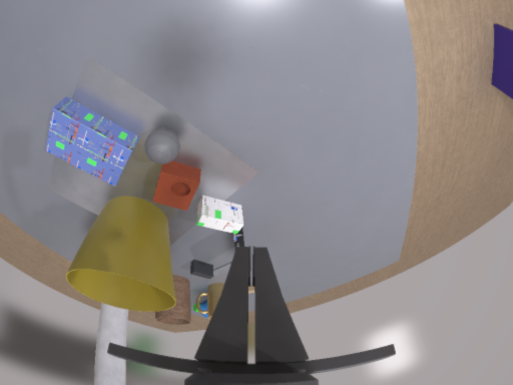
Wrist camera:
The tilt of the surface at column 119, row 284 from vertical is 10°.
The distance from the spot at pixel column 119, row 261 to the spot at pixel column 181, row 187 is 12.9 centimeters.
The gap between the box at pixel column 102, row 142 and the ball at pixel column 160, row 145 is 1.4 centimeters.
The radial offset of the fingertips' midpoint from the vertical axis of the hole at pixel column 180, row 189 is 12.4 centimeters.
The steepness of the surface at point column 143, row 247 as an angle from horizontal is 80°.
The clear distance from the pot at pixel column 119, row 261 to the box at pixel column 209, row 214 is 5.7 centimeters.
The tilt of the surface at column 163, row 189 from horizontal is 0°.
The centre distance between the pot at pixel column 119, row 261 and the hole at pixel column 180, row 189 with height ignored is 14.6 centimeters.
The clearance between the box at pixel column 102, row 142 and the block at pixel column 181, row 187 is 4.4 centimeters.
